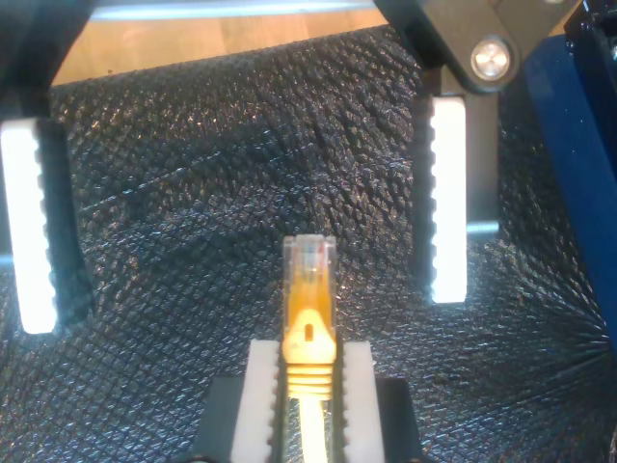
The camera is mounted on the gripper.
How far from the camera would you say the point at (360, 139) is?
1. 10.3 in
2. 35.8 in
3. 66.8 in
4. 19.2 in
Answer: 4.
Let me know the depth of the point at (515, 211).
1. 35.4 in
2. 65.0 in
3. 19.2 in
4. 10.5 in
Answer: 3.
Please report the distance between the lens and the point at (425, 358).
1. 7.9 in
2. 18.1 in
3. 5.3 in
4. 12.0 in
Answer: 2.
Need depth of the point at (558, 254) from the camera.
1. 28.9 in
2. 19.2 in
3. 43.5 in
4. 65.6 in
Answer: 2.
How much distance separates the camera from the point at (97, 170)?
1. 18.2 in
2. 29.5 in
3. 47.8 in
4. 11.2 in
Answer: 1.
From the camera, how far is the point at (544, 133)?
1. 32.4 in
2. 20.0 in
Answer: 2.
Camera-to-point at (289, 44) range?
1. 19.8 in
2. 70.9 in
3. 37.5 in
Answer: 1.
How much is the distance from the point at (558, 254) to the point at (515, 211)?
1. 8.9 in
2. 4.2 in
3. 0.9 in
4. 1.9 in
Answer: 4.
